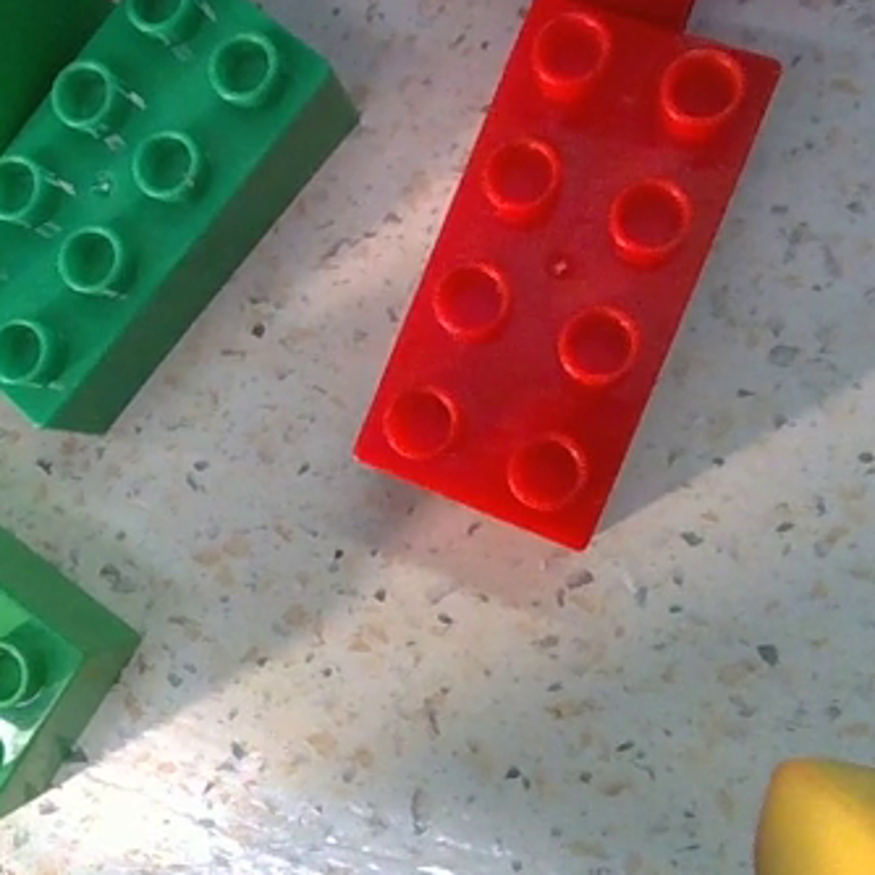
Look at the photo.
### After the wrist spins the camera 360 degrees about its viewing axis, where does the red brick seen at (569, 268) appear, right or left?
right

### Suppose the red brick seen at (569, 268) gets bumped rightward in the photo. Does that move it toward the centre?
no

